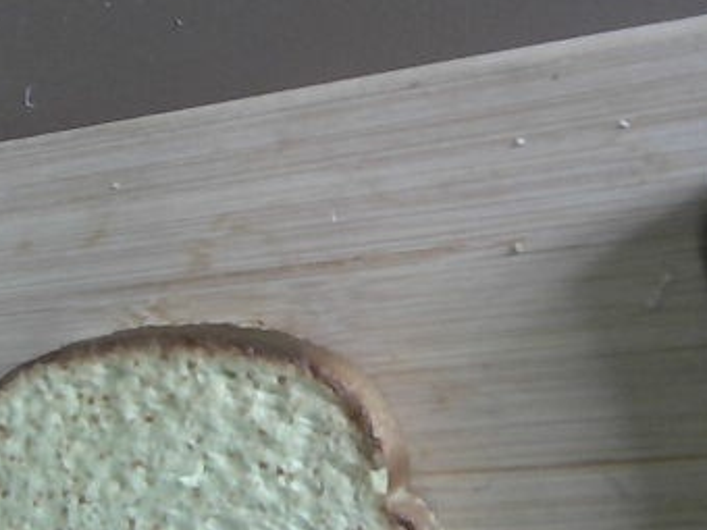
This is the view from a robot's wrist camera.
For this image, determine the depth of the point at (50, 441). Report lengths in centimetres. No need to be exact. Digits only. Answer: 21
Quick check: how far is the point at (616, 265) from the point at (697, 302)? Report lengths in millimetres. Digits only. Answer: 17
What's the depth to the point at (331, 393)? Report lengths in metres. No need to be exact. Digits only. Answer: 0.19
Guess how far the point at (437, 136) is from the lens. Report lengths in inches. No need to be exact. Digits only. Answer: 8
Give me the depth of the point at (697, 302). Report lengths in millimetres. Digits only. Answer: 190
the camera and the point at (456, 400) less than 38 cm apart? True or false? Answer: True.
